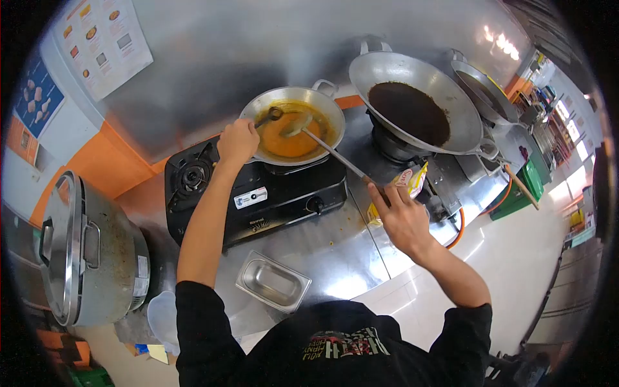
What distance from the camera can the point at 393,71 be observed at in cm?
63.3

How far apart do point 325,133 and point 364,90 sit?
8.97 inches

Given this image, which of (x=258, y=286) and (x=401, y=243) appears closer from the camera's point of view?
(x=401, y=243)

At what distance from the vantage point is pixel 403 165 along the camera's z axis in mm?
732

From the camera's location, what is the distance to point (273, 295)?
19.65 inches

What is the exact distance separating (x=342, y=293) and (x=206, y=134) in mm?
795

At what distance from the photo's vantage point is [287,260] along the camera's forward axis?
56.7 centimetres

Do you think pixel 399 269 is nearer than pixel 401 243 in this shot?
No

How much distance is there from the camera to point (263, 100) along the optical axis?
21.88 inches

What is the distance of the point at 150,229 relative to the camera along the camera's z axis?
0.608 metres

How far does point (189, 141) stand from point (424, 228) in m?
0.890

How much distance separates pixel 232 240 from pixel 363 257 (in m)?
0.406

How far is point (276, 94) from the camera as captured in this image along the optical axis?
571 millimetres

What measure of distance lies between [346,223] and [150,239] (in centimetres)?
76.3

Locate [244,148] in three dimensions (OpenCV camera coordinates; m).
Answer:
(-0.113, -0.081, 0.342)

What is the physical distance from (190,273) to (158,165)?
0.714 meters

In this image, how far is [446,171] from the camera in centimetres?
70.7

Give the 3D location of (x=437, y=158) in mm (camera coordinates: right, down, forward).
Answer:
(543, -142, 691)

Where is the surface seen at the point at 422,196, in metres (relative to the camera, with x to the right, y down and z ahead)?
(0.453, 0.015, 0.687)

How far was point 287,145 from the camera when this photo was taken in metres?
0.517
